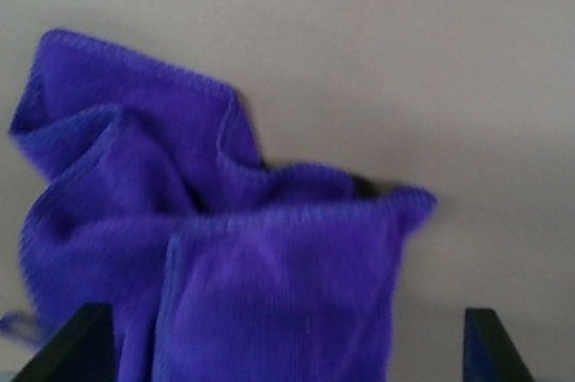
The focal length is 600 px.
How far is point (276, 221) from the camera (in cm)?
20.0
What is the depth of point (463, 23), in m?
0.229
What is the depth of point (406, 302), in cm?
24.6
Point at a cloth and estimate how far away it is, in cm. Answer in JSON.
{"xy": [245, 276], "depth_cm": 20.0}
